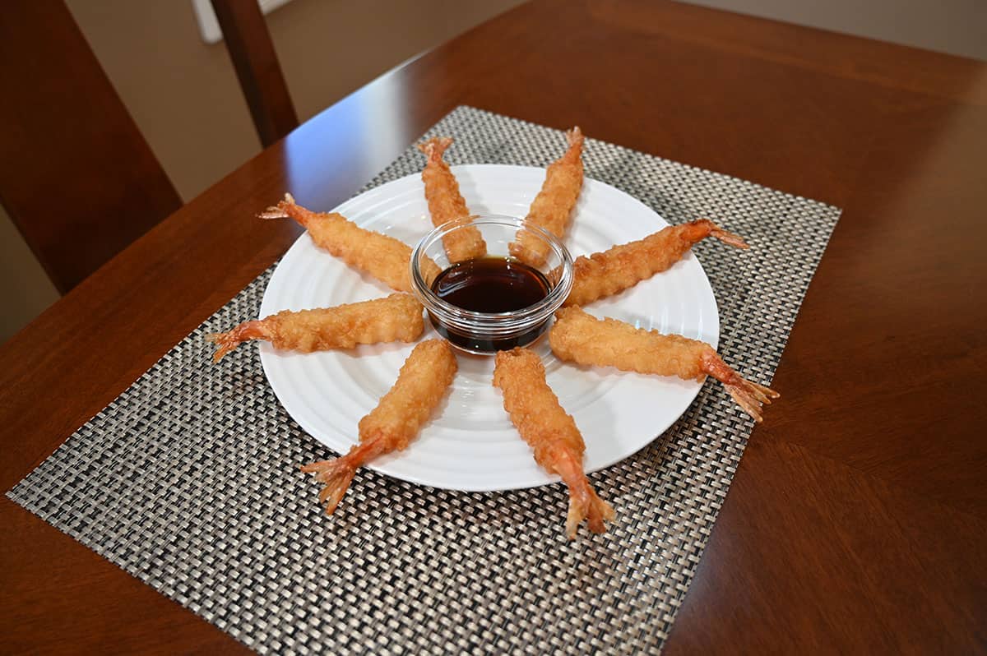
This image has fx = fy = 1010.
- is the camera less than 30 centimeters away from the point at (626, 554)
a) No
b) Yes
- a) No
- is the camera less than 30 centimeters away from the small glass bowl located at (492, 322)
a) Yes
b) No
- b) No
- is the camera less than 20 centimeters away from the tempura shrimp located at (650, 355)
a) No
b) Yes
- a) No
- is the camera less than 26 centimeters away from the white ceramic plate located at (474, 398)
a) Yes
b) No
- b) No
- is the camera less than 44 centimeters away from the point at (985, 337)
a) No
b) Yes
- a) No
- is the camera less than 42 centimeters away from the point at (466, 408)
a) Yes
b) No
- b) No
